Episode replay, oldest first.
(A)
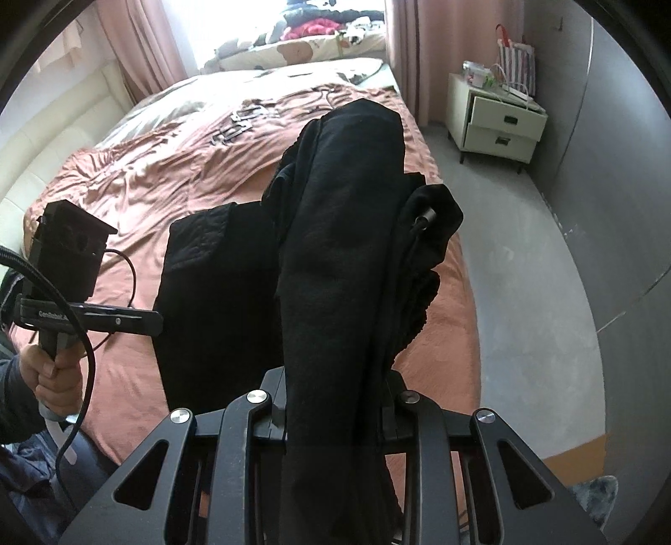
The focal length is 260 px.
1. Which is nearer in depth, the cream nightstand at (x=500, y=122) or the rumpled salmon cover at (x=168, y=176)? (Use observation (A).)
rumpled salmon cover
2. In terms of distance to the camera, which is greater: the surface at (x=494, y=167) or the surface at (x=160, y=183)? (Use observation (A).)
surface at (x=494, y=167)
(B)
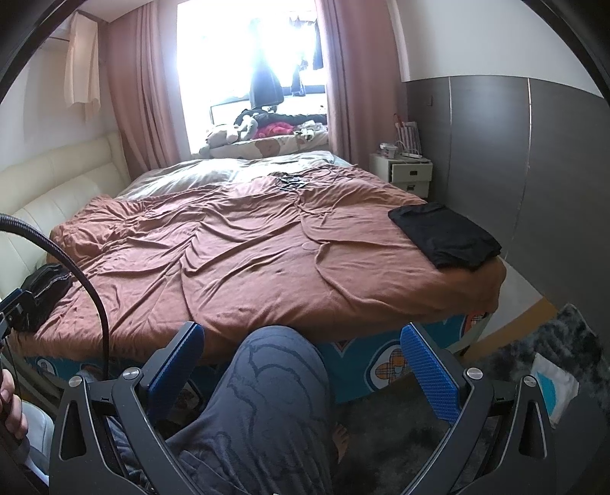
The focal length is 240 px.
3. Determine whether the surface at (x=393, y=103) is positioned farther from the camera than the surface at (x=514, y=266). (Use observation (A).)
No
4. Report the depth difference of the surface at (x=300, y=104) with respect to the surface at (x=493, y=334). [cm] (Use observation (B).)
145.5
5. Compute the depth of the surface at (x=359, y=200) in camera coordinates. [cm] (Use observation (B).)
81.0
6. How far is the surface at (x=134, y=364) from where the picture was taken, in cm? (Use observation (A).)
25.6
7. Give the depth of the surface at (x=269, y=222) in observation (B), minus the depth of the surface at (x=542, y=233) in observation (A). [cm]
-11.1
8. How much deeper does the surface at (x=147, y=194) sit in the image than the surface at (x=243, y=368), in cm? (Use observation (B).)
81.8
